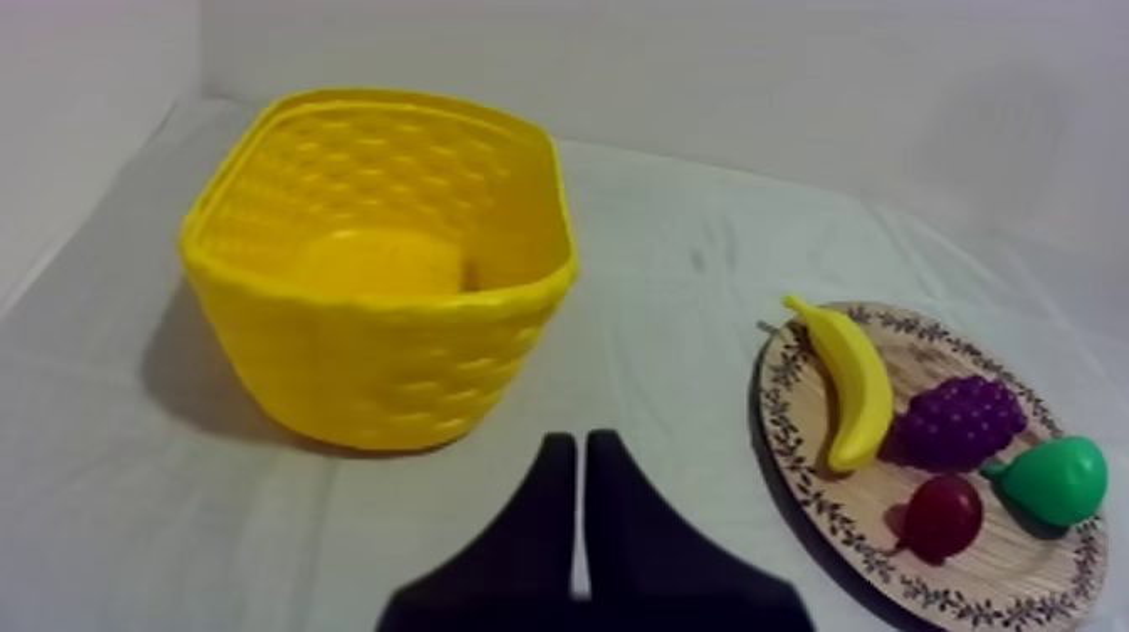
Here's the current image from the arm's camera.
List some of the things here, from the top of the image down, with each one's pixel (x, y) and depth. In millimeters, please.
yellow basket: [375, 269]; 443 mm
yellow banana: [857, 370]; 412 mm
purple grape bunch: [958, 424]; 376 mm
green toy pear: [1062, 481]; 343 mm
red toy fruit: [943, 516]; 320 mm
round wooden plate: [1013, 577]; 327 mm

